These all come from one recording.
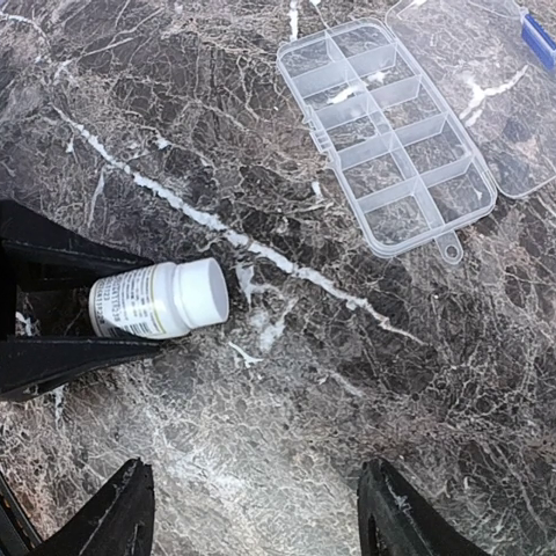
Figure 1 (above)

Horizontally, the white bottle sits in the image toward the left.
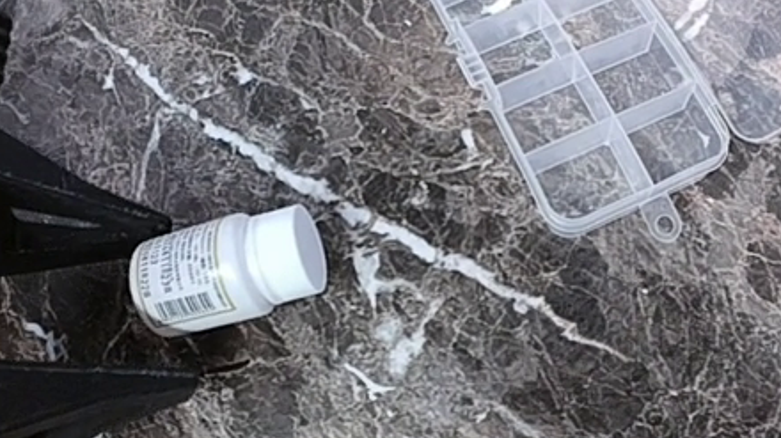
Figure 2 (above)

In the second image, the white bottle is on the left.
